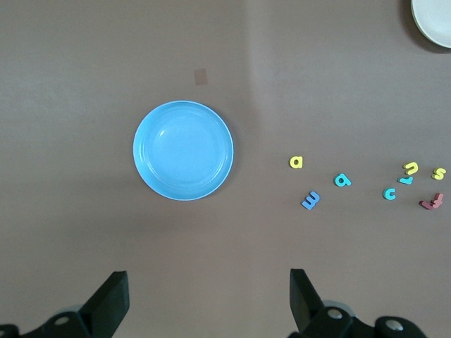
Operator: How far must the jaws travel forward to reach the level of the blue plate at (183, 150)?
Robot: 401 millimetres
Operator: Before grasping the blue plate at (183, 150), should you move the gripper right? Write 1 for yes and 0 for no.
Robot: 0
